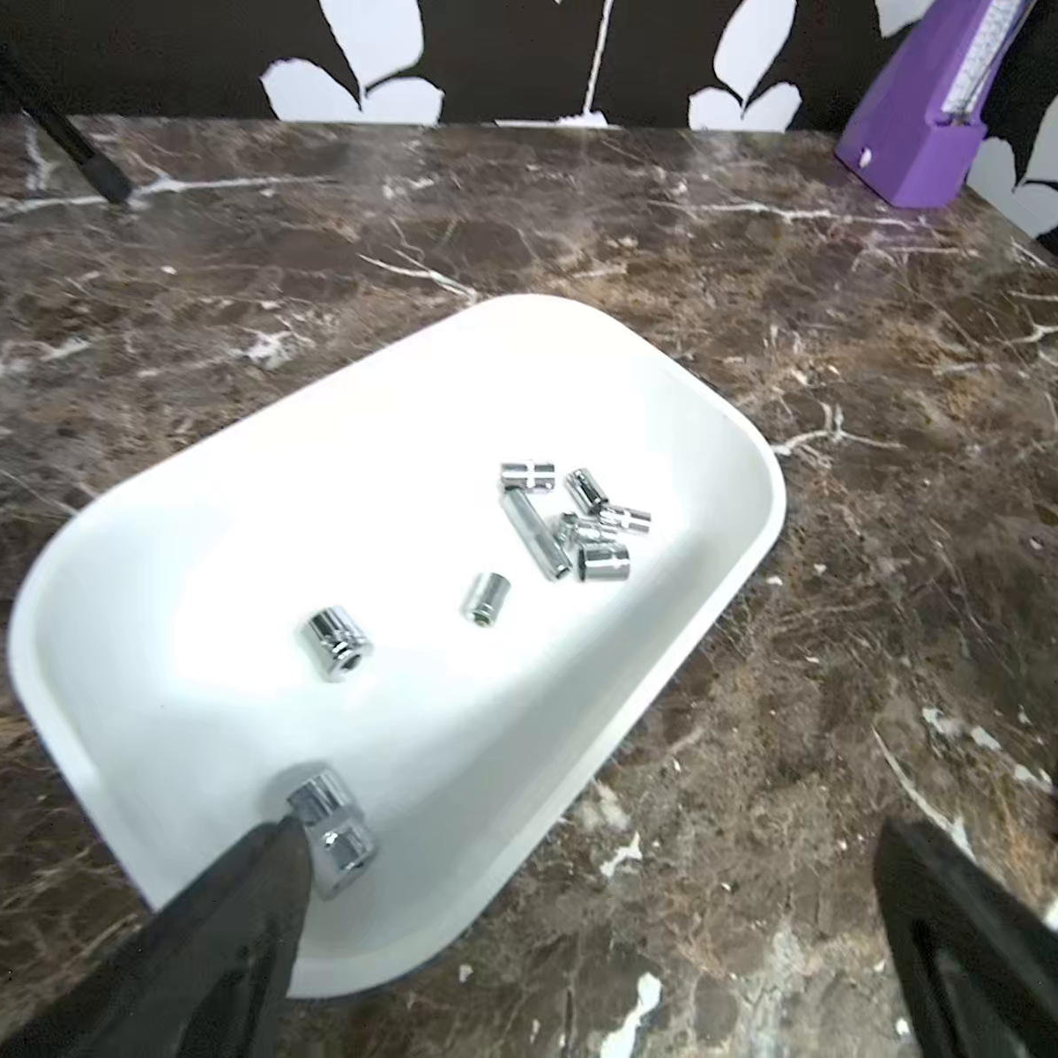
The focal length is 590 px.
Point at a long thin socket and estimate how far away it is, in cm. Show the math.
Position in the image: (536, 534)
Edges: (506, 489), (563, 576)
Apparent size = sqrt((563 - 506)^2 + (576 - 489)^2) = 104 px
Real size ≈ 5.0 cm
Distance = focal length * real size / apparent size = 590 * 5.0 / 104 = 28.4 cm
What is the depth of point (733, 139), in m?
0.603
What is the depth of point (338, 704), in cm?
22.3
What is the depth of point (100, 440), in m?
0.271
